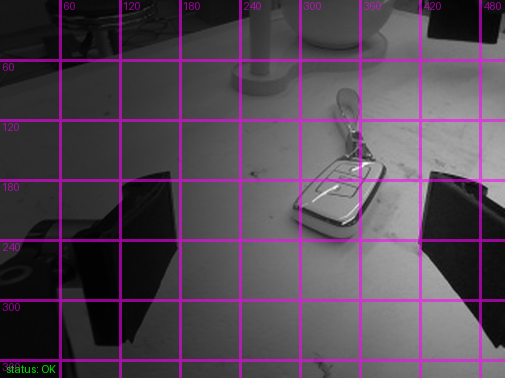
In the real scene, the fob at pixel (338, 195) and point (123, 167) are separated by fifteen centimetres, point to point.
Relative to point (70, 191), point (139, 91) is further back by eleven centimetres.
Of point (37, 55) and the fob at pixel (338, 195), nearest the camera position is the fob at pixel (338, 195).
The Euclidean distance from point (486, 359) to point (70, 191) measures twenty-five centimetres.
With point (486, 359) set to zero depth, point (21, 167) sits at ten centimetres.
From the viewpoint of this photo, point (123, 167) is twenty-five centimetres away.
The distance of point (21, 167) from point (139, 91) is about thirteen centimetres.
